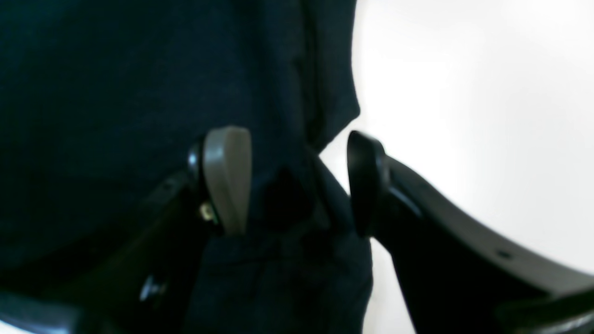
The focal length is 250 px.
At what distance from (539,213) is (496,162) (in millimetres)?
54

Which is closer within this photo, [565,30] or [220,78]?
[220,78]

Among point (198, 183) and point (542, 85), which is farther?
point (542, 85)

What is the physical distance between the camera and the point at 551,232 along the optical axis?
19.5 centimetres

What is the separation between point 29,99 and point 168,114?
7.0cm

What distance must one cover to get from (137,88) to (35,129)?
0.180 ft

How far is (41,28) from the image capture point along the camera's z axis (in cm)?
13.1

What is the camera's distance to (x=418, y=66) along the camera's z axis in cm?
18.1

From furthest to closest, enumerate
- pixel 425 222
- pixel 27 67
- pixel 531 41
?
pixel 531 41
pixel 27 67
pixel 425 222

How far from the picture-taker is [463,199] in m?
0.185

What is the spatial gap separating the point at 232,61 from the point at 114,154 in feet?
0.266

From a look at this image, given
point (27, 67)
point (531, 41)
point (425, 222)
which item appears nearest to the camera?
point (425, 222)

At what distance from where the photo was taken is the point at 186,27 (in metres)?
0.141

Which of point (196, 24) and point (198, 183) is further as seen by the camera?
point (196, 24)

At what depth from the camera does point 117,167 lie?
13.6 centimetres

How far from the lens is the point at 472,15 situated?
18.7 centimetres

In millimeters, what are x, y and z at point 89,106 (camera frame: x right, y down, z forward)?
(-111, -32, 134)

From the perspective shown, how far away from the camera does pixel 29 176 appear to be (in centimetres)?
13.0

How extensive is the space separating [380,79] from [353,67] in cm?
2.1

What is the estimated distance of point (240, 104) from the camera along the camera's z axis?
0.141 metres

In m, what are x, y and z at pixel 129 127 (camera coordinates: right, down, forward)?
(-0.091, -0.022, 0.137)

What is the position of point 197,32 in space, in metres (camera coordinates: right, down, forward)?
(-0.056, -0.075, 0.141)

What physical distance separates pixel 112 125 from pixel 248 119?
0.073 m
